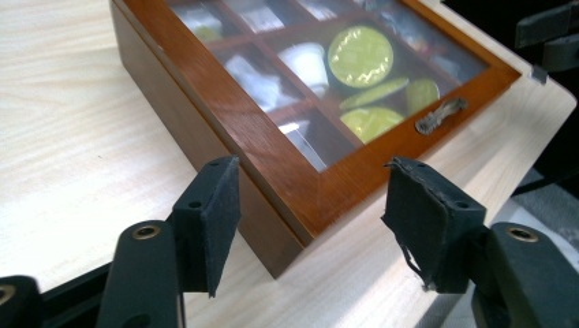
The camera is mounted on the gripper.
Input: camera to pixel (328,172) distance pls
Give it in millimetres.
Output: 139 millimetres
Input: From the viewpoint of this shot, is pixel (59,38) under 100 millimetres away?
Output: no
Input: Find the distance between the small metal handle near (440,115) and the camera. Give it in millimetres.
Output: 181 millimetres
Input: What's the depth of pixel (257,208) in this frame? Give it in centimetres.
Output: 14.0 centimetres
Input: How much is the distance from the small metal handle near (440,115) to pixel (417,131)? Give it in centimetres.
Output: 2.4 centimetres
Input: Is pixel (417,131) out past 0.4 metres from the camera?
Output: no
